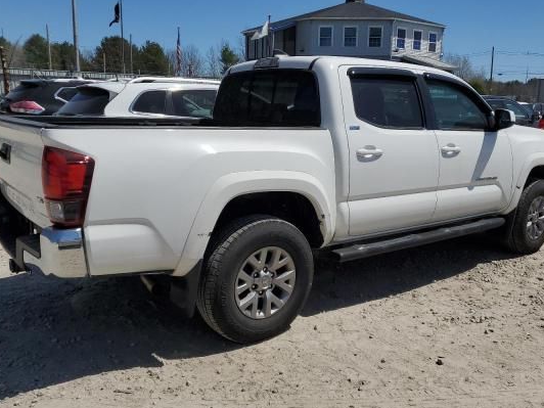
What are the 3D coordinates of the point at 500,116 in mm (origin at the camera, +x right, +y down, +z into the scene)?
(2208, -850, 5154)

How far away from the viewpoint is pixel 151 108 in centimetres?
703

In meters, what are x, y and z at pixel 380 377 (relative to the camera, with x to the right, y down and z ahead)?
(0.68, 1.08, 3.36)

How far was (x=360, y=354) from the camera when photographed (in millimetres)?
3653

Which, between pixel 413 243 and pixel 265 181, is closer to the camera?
pixel 265 181

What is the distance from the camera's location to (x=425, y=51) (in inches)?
1703

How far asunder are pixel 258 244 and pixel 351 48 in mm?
39416

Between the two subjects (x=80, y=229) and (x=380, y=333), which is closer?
(x=80, y=229)

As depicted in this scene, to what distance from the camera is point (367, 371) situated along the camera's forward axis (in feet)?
11.3

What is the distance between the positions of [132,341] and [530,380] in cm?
263

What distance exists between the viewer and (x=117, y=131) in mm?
3014

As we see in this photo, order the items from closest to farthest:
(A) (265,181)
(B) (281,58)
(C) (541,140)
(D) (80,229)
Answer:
(D) (80,229) → (A) (265,181) → (B) (281,58) → (C) (541,140)

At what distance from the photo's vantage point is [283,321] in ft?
12.6

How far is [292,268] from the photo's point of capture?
3794 millimetres

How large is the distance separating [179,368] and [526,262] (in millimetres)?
3985

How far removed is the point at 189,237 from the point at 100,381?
1027 mm

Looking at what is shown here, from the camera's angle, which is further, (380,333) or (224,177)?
(380,333)

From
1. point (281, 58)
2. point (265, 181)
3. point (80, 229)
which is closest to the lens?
point (80, 229)

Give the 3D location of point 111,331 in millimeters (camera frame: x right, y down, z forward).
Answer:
(-1147, 917, 3918)

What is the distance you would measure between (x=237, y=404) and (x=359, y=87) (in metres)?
2.48

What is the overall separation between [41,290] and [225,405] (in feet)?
7.54

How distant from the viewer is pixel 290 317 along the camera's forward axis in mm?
3877

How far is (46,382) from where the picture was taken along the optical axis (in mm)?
3274
